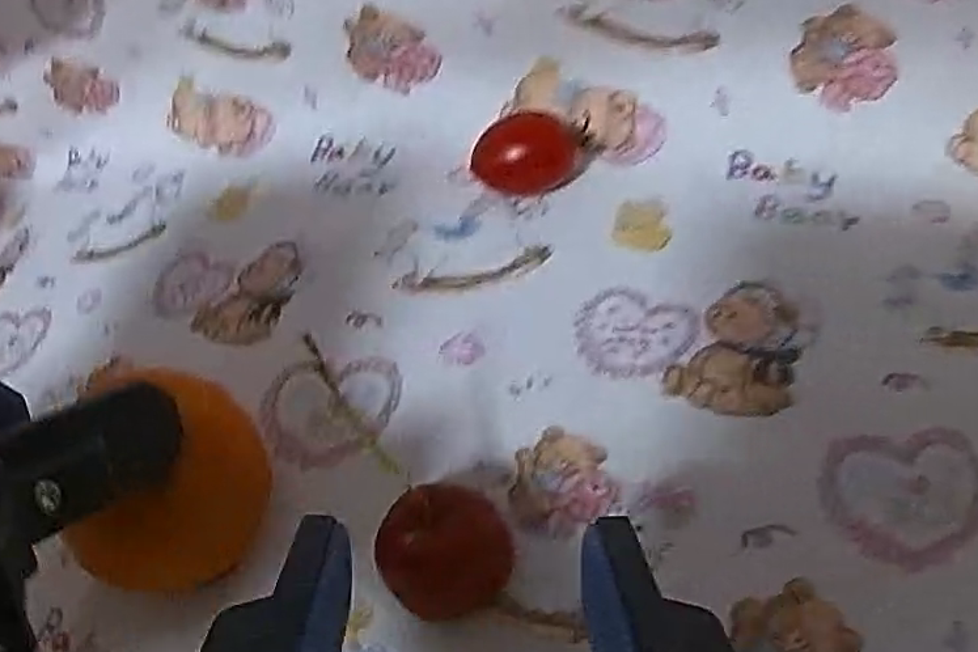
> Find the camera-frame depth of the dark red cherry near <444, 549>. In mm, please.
141 mm.
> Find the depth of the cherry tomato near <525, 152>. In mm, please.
210 mm.
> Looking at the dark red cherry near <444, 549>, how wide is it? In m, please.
It measures about 0.026 m.
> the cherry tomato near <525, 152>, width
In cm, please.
I'd estimate 2.9 cm.
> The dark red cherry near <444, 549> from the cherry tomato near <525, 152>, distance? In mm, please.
112 mm
